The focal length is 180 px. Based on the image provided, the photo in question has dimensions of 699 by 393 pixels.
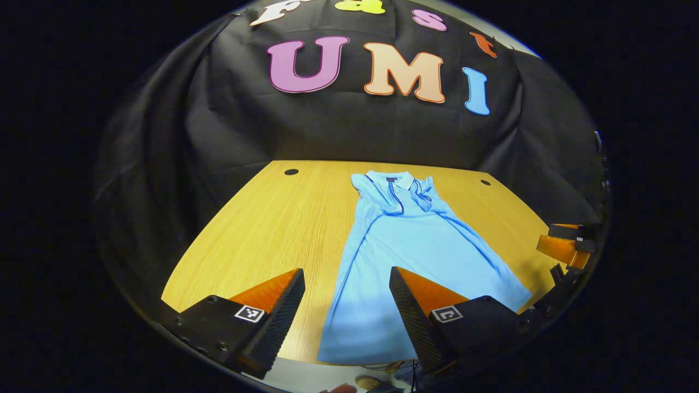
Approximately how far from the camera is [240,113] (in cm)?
51.9

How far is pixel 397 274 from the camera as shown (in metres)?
0.127

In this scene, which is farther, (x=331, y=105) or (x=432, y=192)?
(x=331, y=105)

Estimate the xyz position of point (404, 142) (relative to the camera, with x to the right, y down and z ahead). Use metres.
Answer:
(0.229, -0.262, 0.648)

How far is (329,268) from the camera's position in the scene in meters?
0.268

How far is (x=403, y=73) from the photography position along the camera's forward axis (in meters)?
0.456

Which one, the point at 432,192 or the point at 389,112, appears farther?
the point at 389,112

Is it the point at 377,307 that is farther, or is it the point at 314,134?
the point at 314,134

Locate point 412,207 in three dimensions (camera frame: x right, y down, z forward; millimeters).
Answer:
(161, 23, 415)

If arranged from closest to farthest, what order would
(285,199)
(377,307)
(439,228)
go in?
(377,307)
(439,228)
(285,199)

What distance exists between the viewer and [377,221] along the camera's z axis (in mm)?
372

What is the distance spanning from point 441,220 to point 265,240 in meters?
0.394

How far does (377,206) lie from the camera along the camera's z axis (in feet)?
1.320

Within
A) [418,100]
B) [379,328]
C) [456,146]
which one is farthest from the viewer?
[456,146]

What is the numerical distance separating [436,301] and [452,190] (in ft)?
1.779

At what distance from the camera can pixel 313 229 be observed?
35.0 cm

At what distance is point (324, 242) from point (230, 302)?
0.258 m

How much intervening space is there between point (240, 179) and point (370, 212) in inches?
25.06

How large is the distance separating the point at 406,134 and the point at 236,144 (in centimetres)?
71.1

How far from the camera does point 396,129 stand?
61.4cm

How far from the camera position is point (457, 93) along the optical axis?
0.472 meters

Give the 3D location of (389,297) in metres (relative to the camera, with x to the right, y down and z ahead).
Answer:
(0.060, 0.167, 0.216)

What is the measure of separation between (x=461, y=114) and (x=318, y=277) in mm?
808
